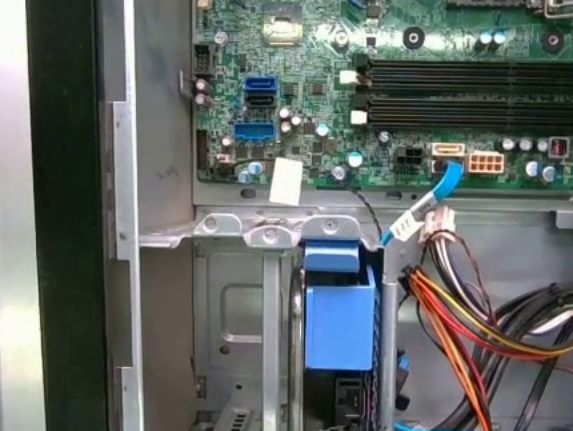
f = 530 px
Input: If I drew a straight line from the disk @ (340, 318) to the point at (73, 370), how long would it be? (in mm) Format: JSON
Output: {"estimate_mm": 79}
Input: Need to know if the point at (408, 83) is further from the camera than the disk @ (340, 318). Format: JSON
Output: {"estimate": true}
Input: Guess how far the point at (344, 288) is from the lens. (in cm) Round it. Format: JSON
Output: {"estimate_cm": 16}
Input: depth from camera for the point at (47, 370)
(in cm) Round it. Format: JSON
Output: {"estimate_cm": 15}
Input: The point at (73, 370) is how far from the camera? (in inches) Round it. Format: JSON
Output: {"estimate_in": 6}
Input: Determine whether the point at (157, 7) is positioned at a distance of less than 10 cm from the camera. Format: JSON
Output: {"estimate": false}
